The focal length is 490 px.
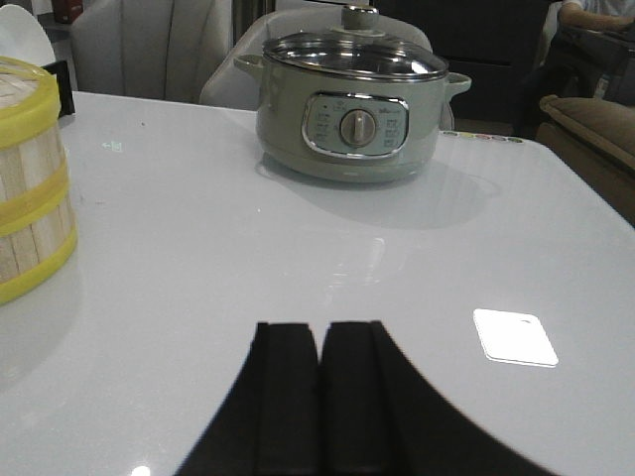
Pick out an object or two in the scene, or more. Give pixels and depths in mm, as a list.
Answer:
- electric pot (347, 113): 544 mm
- steamer baskets (30, 188): 366 mm

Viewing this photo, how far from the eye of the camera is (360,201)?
1.916 feet

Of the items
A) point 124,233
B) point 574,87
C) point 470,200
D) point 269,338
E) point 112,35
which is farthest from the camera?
point 574,87

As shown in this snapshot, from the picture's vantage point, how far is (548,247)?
53.0 cm

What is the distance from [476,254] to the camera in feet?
1.642

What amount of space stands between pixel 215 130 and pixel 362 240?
36.5 cm

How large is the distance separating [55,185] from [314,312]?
0.762ft

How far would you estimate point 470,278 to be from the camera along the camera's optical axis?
0.459 metres

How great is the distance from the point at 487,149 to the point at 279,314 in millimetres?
560

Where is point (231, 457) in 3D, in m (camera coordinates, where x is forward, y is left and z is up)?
(0.071, 0.012, -0.033)

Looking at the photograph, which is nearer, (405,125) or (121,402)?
(121,402)

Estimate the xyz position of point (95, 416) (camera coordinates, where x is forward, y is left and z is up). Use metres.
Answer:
(0.293, 0.130, -0.113)

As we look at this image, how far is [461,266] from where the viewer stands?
1.560 feet

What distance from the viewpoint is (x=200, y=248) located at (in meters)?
0.462

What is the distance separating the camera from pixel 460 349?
0.372 m

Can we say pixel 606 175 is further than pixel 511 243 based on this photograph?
Yes

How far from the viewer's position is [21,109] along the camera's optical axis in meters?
0.348

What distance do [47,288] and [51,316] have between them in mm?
39
